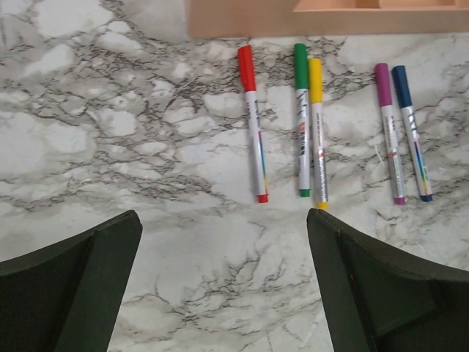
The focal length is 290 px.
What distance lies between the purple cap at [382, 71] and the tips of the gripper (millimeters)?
238 millimeters.
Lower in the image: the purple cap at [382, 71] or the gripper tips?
The gripper tips.
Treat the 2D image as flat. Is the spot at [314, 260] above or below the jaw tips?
Below.
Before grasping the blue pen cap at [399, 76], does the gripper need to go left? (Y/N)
N.
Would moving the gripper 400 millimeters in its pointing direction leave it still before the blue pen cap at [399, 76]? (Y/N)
N.
